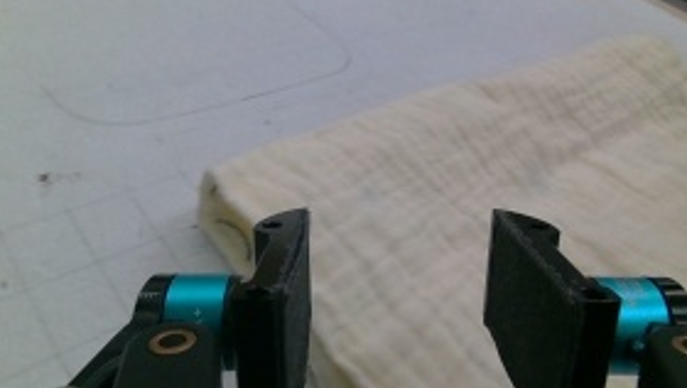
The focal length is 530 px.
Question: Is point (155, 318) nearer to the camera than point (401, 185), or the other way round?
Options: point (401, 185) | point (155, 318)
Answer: point (155, 318)

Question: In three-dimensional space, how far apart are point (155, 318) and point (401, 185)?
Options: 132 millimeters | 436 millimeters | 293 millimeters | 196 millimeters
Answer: 132 millimeters

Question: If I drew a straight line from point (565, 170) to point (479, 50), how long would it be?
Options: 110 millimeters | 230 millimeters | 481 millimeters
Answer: 110 millimeters

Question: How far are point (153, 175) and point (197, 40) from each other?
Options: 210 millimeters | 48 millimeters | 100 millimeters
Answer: 100 millimeters

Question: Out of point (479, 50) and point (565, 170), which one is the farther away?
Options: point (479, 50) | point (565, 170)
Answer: point (479, 50)

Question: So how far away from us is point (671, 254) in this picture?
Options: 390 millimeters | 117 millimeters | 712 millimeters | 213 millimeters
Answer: 213 millimeters

